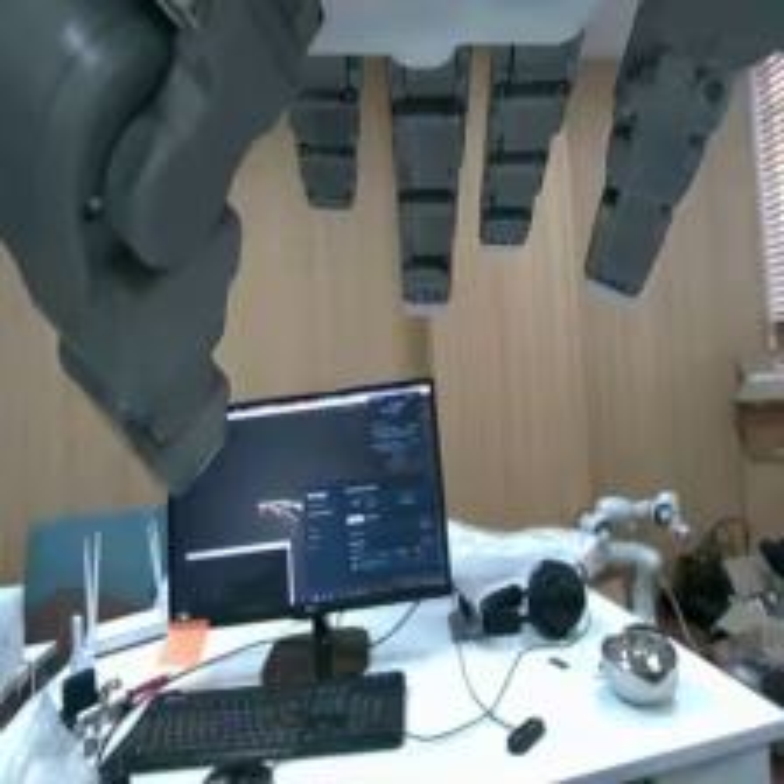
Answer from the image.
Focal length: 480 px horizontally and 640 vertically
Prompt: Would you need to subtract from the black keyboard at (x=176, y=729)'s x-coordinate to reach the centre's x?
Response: No

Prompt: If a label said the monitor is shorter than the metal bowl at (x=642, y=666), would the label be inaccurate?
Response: Yes

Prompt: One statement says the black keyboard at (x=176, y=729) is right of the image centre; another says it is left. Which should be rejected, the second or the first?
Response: The first

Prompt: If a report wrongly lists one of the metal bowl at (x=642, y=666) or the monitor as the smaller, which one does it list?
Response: The monitor

